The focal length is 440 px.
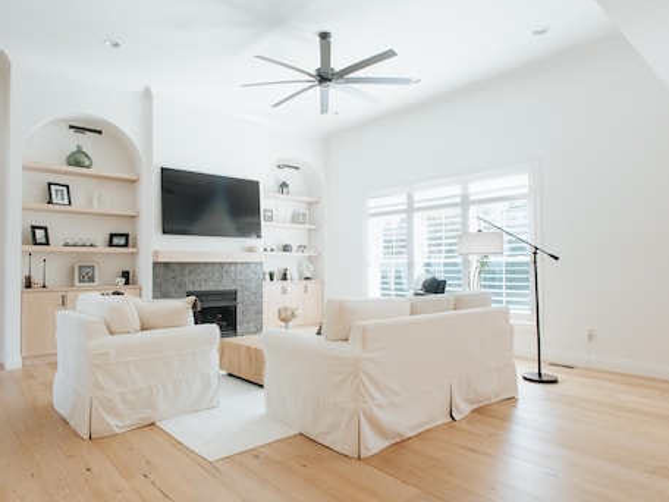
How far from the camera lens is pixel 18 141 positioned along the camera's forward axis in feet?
14.8

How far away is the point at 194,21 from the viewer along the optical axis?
3.93m

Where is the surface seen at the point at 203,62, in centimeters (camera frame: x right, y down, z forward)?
(-148, -211, 477)

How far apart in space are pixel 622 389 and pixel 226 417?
3391 mm

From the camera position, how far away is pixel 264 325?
6659mm

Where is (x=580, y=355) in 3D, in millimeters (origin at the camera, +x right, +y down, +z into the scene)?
(2578, 1117, 4932)

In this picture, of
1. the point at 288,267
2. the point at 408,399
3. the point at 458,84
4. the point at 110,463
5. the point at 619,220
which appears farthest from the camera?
the point at 288,267

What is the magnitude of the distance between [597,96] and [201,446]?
5002mm

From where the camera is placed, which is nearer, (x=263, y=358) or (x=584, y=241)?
(x=263, y=358)

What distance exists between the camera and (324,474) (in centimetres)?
229

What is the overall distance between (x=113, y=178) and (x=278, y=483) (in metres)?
4.69

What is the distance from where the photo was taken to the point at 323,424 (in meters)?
2.67

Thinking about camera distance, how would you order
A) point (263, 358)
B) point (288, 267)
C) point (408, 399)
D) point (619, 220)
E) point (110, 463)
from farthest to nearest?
point (288, 267)
point (619, 220)
point (263, 358)
point (408, 399)
point (110, 463)

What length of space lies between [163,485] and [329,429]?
977mm

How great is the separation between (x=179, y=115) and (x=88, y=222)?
1886 mm

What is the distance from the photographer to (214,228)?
614 centimetres

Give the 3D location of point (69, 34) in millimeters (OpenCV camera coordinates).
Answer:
(-2605, -2122, 4055)

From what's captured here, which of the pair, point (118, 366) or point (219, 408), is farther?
point (219, 408)

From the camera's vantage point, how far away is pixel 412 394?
2867 millimetres

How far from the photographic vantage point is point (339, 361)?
2.57 m

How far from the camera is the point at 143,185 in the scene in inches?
217

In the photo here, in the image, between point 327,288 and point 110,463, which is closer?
point 110,463

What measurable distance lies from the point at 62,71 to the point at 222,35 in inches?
84.3
